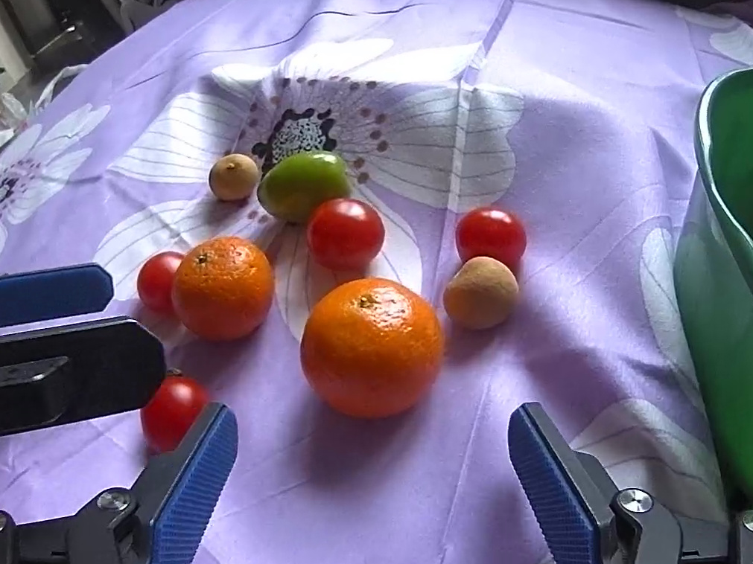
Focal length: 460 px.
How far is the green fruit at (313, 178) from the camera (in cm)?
21.5
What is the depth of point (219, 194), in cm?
23.2
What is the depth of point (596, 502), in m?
0.07
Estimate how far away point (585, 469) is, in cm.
8.5
